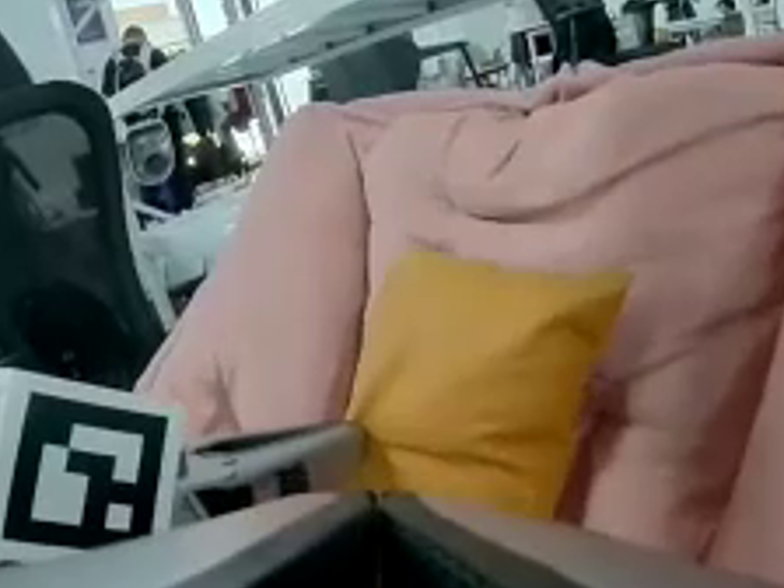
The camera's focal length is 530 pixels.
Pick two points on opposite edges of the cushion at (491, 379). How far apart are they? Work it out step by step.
Physical size ≈ 12.9 cm
Opposite edges: (362, 357), (582, 396)
Size in the image = √((582 − 362)² + (396 − 357)²) = 223 px
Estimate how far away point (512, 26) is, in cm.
460.3
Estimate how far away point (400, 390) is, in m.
0.290
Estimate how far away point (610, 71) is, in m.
0.350
